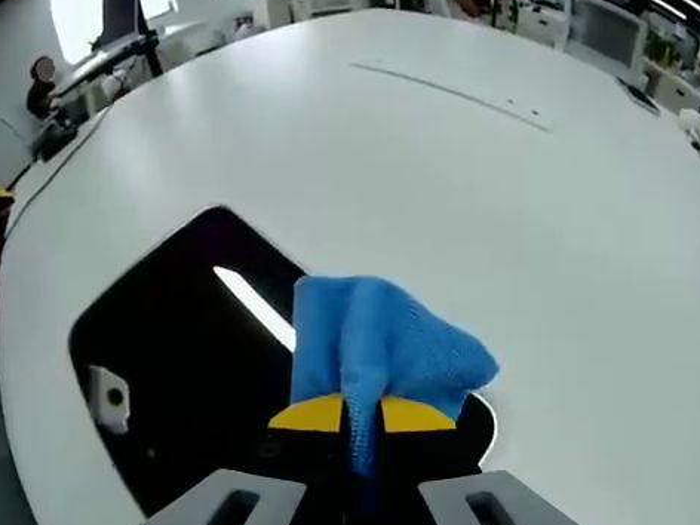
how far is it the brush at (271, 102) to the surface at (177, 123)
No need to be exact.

Brush not found.

Does the photo show a blue cloth? Write 1 for yes and 0 for no.

1

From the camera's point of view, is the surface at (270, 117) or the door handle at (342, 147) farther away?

Door handle not found.

how about the surface at (552, 381), is it farther than 200 mm from the camera
Write 1 for yes and 0 for no.

0

Point to the round white table, then give the depth in mm.

(521, 192), 211 mm

